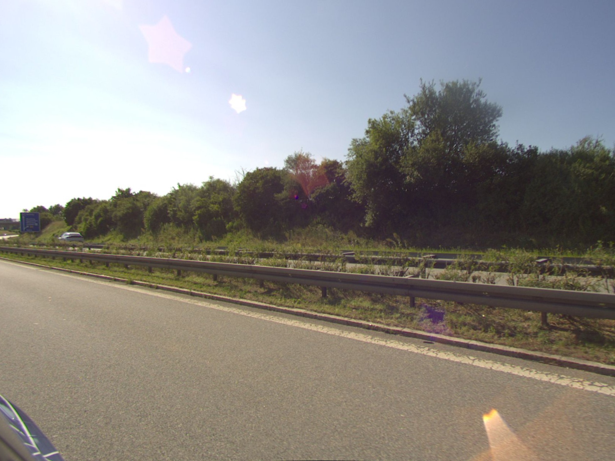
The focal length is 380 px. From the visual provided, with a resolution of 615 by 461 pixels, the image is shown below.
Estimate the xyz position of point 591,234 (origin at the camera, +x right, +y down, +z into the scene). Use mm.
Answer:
(14015, 186, 18339)

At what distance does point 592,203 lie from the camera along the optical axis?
61.5 feet

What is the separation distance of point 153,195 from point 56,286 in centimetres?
5598

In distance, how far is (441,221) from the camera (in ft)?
81.5

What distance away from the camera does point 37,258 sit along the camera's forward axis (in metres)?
23.8

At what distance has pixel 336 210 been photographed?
107 ft

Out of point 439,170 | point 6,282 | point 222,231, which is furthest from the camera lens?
point 222,231

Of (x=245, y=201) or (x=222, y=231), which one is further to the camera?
(x=222, y=231)

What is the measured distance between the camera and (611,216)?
18212 millimetres

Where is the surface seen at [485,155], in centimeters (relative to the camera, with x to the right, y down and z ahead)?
(1018, -415, 2142)

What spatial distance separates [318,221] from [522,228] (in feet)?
53.1

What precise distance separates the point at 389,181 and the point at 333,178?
5.18m

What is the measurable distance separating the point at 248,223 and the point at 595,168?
1168 inches

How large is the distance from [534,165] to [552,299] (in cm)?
2035

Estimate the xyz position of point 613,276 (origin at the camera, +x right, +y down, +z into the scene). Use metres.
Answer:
(4.64, 0.68, 5.61)

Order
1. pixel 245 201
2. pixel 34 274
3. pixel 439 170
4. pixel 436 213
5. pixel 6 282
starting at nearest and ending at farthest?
pixel 6 282 → pixel 34 274 → pixel 439 170 → pixel 436 213 → pixel 245 201

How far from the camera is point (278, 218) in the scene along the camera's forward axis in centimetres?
3692

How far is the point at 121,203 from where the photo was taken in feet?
215

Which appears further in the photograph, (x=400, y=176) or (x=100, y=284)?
(x=400, y=176)

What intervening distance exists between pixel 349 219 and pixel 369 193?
4.03 m

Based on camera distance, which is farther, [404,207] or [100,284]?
[404,207]

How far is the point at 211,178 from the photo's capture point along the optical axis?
48.4 metres

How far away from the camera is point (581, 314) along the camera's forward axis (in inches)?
174
